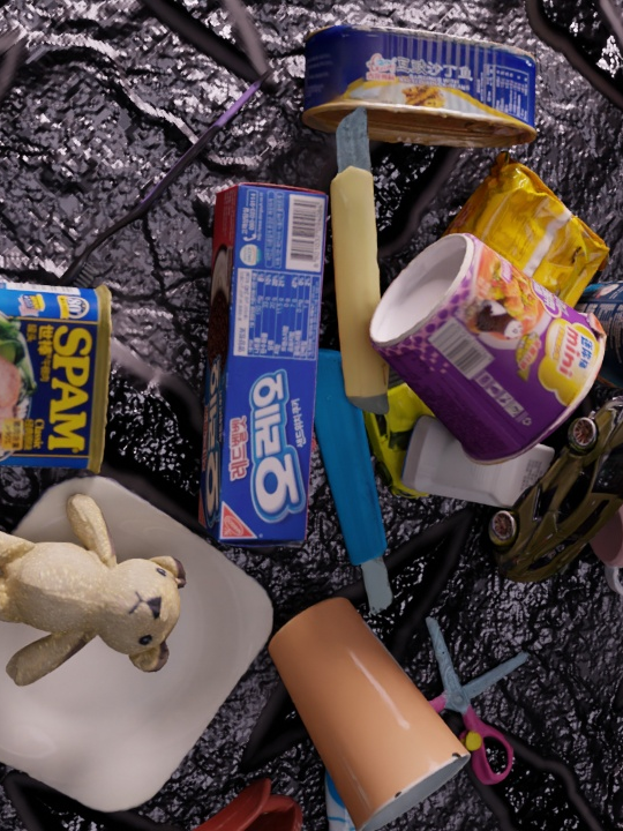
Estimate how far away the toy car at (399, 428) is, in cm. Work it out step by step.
Endpoints: (397, 377), (390, 490)
Real size ≈ 7.3 cm
Size in the image = √((397 − 390)² + (490 − 377)²) = 113 px
Focal length ≈ 1060 px
Distance from the camera = focal length × real size / size in the image = 1060 × 7.3 / 113 = 68.5 cm
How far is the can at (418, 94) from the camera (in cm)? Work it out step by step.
Endpoints: (305, 78), (536, 96)
Real size ≈ 14.0 cm
Size in the image = √((536 − 305)² + (96 − 78)²) = 232 px
Distance from the camera = focal length × real size / size in the image = 1060 × 14.0 / 232 = 64.0 cm
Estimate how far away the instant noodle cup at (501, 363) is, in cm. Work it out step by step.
Endpoints: (413, 259), (562, 423)
Real size ≈ 12.7 cm
Size in the image = √((562 − 413)² + (423 − 259)²) = 222 px
Distance from the camera = focal length × real size / size in the image = 1060 × 12.7 / 222 = 60.6 cm
